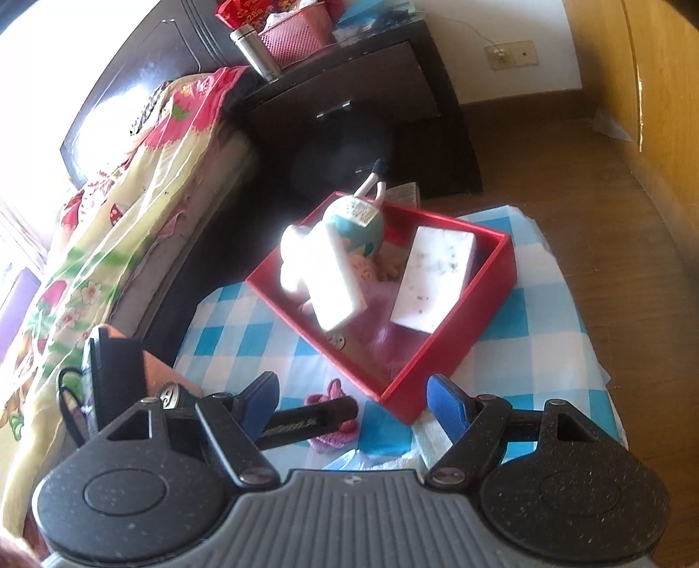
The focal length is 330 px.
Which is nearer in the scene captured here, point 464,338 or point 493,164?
point 464,338

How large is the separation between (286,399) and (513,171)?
2.723 feet

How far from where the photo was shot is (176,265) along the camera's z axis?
59.2cm

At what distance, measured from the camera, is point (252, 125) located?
2.432 ft

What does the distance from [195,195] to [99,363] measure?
0.632 meters

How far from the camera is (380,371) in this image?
1.013 ft

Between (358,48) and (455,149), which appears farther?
(455,149)

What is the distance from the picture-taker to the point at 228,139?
72.8 cm

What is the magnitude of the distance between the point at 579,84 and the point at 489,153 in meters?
0.462

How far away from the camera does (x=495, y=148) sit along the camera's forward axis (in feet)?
2.857

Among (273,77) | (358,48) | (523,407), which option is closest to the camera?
(523,407)

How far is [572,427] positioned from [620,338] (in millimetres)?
549

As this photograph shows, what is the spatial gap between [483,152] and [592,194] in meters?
0.382

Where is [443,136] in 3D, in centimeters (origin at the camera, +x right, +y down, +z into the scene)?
(21.4, -39.2, 67.2)

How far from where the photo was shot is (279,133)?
0.748m

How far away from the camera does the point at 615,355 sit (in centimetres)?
42.0

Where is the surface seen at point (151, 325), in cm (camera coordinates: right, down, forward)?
(-38.0, 4.2, 53.2)

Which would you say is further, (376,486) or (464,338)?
(464,338)

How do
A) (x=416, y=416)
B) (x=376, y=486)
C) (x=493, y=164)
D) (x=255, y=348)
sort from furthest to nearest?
(x=493, y=164) > (x=255, y=348) > (x=416, y=416) > (x=376, y=486)

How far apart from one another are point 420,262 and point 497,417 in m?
0.233

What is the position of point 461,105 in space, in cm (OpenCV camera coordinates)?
(37.1, -67.5, 91.5)

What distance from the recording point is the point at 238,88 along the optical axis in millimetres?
697

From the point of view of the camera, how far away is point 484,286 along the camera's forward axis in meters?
0.261
